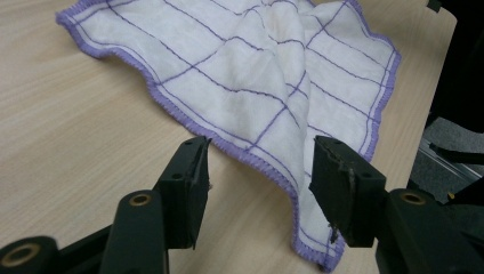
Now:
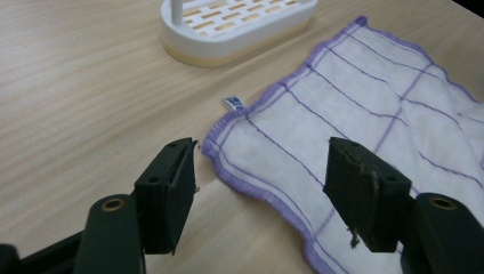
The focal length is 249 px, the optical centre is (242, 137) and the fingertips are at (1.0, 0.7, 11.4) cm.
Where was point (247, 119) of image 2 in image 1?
[110, 8]
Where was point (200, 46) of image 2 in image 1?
out of view
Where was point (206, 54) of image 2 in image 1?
out of view
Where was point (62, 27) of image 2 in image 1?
out of view
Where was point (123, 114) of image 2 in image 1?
out of view
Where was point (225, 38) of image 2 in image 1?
out of view
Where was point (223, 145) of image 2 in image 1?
[82, 22]
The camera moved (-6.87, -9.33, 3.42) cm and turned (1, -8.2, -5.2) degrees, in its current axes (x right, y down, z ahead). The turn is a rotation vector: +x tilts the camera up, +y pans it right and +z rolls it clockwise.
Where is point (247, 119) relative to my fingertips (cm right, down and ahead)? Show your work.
Match in image 1: (110, 8)
Lens distortion: small
Without the rotation = (110, 8) rotated by (-1, 8.2, 5.2) degrees = (164, 12)
Shift in y = 12 - 119 = -107 px
Pixels from centre = 12 - 137 = -125 px
Depth = (focal length * move down - pixels from centre * move ahead) / shift = (249 * (-9.33) - (-125) * 3.42) / (-107) = (-2323.17 - (-427.5)) / (-107) = -1895.67 / (-107) = 17.7 cm
Right of the camera = (x - centre x) * depth / focal length = (247 - 242) * 17.7 / 249 = 0.4 cm
Down from the camera = (y - centre y) * depth / focal length = (119 - 137) * 17.7 / 249 = -1.3 cm
Offset = (right, down, depth) - fingertips = (0.4, -1.3, 17.7) - (1.0, 0.7, 11.4) = (-0.6, -2.0, 6.3) cm
Between the fingers? no
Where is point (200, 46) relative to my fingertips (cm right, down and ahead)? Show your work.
Match in image 1: out of view, so can't triangulate
Depth by eye ~ 17.9 cm
Right of the camera = (x - centre x) * depth / focal length = (200 - 242) * 17.9 / 249 = -3.0 cm
Down from the camera = (y - centre y) * depth / focal length = (46 - 137) * 17.9 / 249 = -6.5 cm
Offset = (right, down, depth) - fingertips = (-3.0, -6.5, 17.9) - (1.0, 0.7, 11.4) = (-4.0, -7.2, 6.5) cm
Between the fingers? no
